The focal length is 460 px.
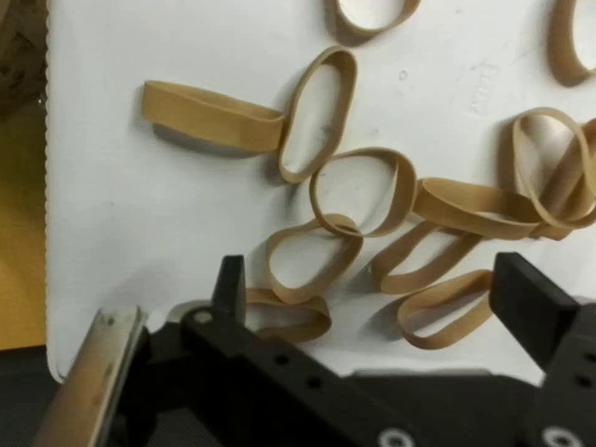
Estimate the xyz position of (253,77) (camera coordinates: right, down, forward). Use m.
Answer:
(-0.018, -0.058, 0.179)

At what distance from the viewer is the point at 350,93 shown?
0.18 metres

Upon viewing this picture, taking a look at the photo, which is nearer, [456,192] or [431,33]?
[431,33]

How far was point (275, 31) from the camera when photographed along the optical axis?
0.17 m

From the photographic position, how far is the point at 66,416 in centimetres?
8.3

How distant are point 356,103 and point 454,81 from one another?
4.1cm

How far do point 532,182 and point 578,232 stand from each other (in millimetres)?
38

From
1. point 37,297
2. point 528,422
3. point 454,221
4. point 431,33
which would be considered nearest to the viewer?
point 528,422

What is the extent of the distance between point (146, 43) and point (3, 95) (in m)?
0.15

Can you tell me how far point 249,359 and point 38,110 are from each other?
31.0 centimetres

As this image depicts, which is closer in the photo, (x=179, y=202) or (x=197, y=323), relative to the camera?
(x=197, y=323)

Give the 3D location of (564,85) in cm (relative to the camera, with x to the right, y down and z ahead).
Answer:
(11.1, -5.8, 19.3)

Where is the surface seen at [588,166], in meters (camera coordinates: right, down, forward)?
(0.119, -0.023, 0.190)

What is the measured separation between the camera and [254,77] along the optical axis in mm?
179

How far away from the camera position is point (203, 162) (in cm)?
19.1

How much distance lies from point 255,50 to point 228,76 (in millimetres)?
14

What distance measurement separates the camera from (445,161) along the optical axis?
202mm

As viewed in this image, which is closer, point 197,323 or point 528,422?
point 528,422

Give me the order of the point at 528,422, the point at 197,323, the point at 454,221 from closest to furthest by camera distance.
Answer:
1. the point at 528,422
2. the point at 197,323
3. the point at 454,221

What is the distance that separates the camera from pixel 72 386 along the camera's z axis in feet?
0.29

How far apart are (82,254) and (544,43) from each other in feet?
0.70

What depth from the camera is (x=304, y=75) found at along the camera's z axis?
179 millimetres

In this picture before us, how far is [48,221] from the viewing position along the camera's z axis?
0.638ft
